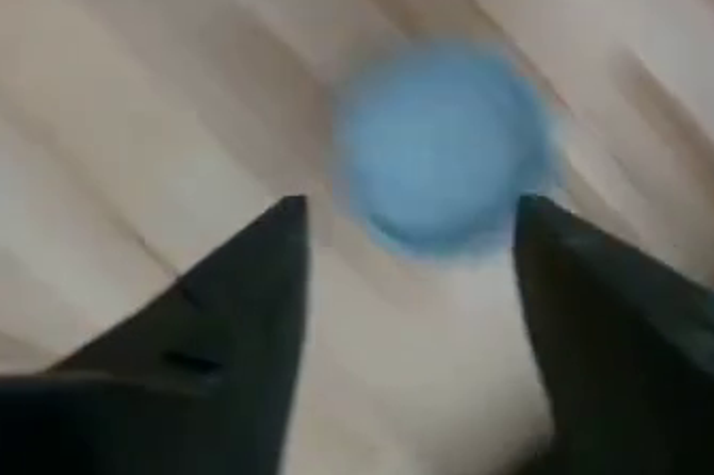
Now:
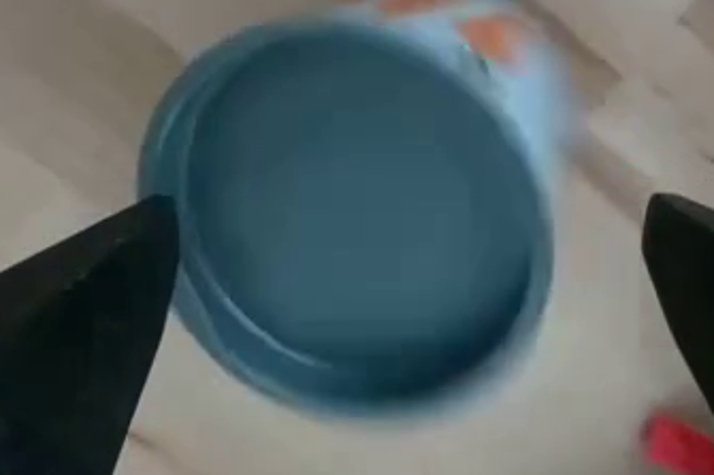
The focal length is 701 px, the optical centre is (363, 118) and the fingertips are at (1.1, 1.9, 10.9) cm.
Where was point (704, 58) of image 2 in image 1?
[619, 100]
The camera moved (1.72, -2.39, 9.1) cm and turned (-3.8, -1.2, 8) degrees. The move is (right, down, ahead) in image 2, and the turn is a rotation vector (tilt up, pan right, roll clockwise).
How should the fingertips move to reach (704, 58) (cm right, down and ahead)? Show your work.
Same point in image 1: (619, 100)
Lens distortion: small
Without the rotation = (619, 100) rotated by (3.8, 1.2, -8) degrees = (629, 16)
Parallax in x = 629 - 704 = -75 px
Pixels from centre = 629 - 363 = 266 px
Depth = (focal length × move right - pixels from centre × move ahead) / parallax = (701 × 1.72 - 266 × 9.1) / (-75) = (1205.72 - 2420.6) / (-75) = -1214.88 / (-75) = 16.2 cm
Right of the camera = (x - centre x) × depth / focal length = (704 - 363) × 16.2 / 701 = 7.9 cm
Down from the camera = (y - centre y) × depth / focal length = (58 - 118) × 16.2 / 701 = -1.4 cm
From the fingertips = (right, down, depth) - fingertips = (7.9, -1.4, 16.2) - (1.1, 1.9, 10.9) = (6.8, -3.3, 5.3) cm
Would closing now pinch that exact spot? no
